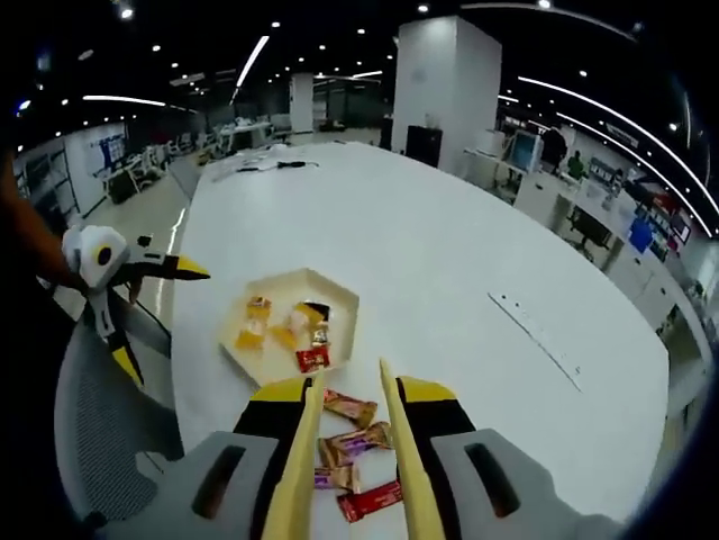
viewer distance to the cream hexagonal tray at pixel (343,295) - 38 centimetres
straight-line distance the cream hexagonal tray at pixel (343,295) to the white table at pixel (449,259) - 28 centimetres
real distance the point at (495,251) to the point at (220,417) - 68 centimetres
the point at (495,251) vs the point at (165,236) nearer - The point at (495,251)
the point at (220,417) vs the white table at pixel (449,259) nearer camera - The point at (220,417)
